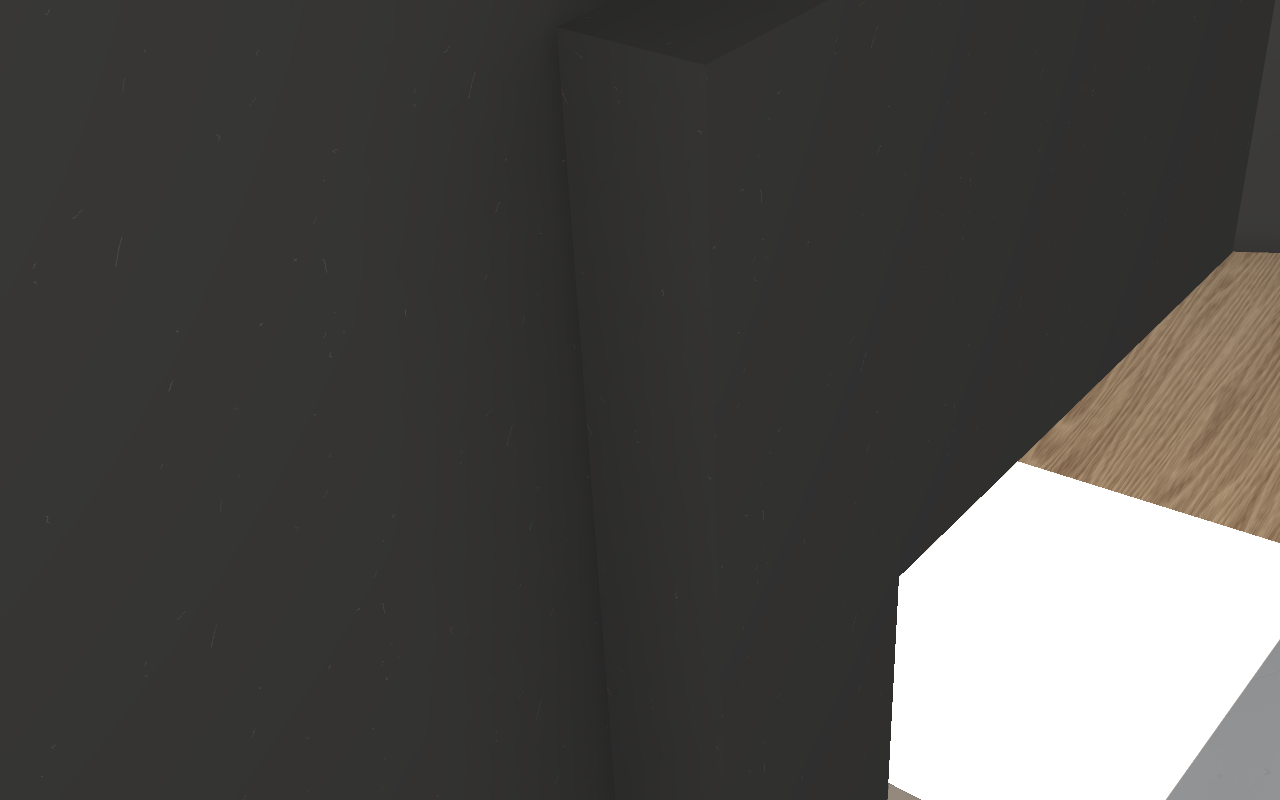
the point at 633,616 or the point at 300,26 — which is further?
the point at 633,616

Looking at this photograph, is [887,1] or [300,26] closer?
[300,26]

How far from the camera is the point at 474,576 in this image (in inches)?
9.77

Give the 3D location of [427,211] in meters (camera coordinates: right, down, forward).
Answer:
(-0.028, -0.025, 0.215)

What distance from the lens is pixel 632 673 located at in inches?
10.99

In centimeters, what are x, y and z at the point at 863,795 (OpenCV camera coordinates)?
(4.4, 7.9, 32.8)

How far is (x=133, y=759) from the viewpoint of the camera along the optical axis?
0.672ft

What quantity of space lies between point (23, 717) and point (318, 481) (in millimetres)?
47

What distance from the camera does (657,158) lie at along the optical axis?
0.220m

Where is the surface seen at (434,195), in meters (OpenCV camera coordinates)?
(-0.027, -0.027, 0.215)

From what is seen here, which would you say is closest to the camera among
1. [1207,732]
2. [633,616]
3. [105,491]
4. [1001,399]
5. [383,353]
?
[105,491]

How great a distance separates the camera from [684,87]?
0.211 meters

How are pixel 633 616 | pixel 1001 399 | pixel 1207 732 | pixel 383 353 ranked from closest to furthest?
1. pixel 383 353
2. pixel 633 616
3. pixel 1001 399
4. pixel 1207 732

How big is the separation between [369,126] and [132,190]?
0.034 m

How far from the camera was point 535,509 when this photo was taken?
25.5cm

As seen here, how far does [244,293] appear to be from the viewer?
19.5 cm

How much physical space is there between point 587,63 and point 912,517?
17.9 cm

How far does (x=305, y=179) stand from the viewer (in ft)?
0.645

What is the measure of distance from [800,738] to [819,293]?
9.0 centimetres

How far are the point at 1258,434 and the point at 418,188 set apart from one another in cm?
195.1

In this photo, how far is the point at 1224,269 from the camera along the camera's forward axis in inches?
92.15

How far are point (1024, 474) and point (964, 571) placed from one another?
62mm
